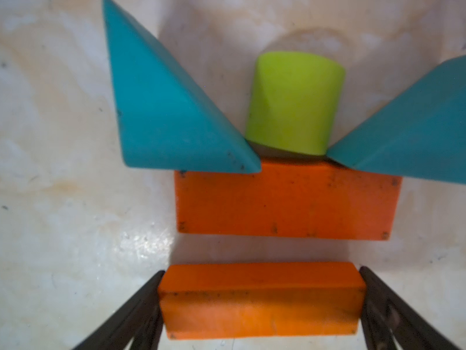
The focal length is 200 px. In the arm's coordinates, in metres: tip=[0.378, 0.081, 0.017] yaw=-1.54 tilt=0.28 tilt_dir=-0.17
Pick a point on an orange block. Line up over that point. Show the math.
Orange block: pixel (259, 302)
Going straight down, the gripper lands at: (255, 285)
Gap right in the picture ≈ 0.001 m
Gap up in the picture ≈ 0.002 m
Picture right, in the arm's axes = (cos(yaw), sin(yaw)) = (cos(-1.54), sin(-1.54)) = (0.031, -1.000)
Picture up, in the arm's axes = (-sin(yaw), cos(yaw)) = (1.000, 0.031)
Move = gap right × picture right + gap up × picture up = 0.001 × (0.031, -1.000) + 0.002 × (1.000, 0.031) = (0.002, -0.001) m
Target = tip + move = (0.378, 0.081) + (0.002, -0.001) = (0.380, 0.080) m
Distance to move = √(0.002² + (-0.001)²) = 0.002 m
Lined up before moving (within 0.02 m)? 0.002 < 0.02, so yes
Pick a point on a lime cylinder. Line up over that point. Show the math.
Lime cylinder: pixel (293, 102)
Going straight down, the gripper lands at: (255, 285)
Gap right in the picture ≈ 0.011 m
Gap up in the picture ≈ 0.078 m
Picture right, in the arm's axes = (cos(yaw), sin(yaw)) = (cos(-1.54), sin(-1.54)) = (0.031, -1.000)
Picture up, in the arm's axes = (-sin(yaw), cos(yaw)) = (1.000, 0.031)
Move = gap right × picture right + gap up × picture up = 0.011 × (0.031, -1.000) + 0.078 × (1.000, 0.031) = (0.078, -0.009) m
Target = tip + move = (0.378, 0.081) + (0.078, -0.009) = (0.456, 0.072) m
Distance to move = √(0.078² + (-0.009)²) = 0.079 m
Lined up before moving (within 0.02 m)? 0.079 ≥ 0.02, so no
